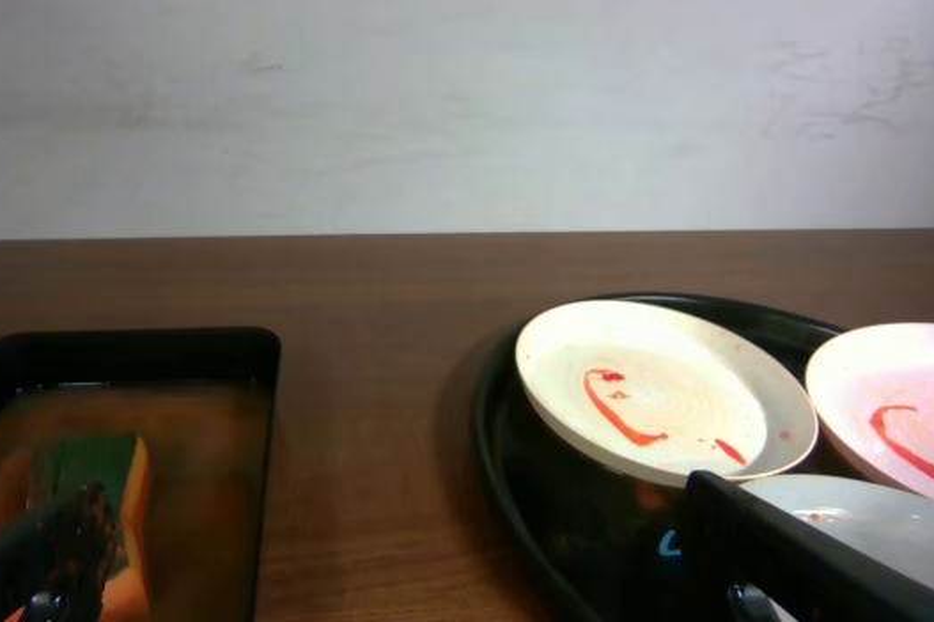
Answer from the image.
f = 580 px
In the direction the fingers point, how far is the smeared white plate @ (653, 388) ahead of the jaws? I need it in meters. approximately 0.260m
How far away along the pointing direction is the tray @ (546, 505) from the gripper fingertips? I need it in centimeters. approximately 16.0cm
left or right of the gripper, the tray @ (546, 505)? right
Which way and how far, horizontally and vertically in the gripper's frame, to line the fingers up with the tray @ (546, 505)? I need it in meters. right 0.079m; down 0.162m
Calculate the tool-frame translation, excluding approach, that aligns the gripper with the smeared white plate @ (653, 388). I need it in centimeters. right 17.5cm; down 15.5cm
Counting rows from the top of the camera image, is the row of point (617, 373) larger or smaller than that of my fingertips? smaller
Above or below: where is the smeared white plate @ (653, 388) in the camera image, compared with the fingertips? above
